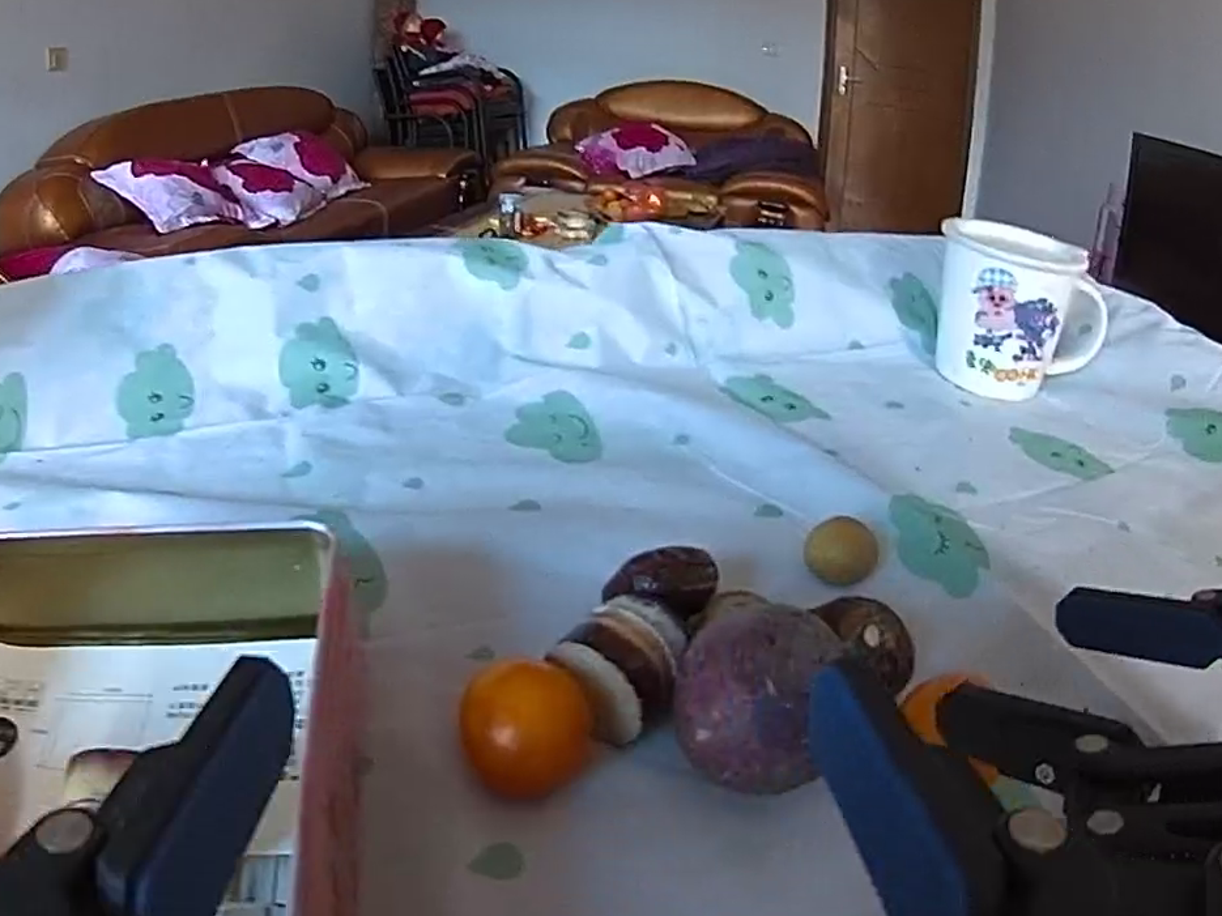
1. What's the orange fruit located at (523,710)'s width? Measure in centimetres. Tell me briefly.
About 3 centimetres.
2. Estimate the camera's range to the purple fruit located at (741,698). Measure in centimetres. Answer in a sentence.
The purple fruit located at (741,698) sits about 18 centimetres away.
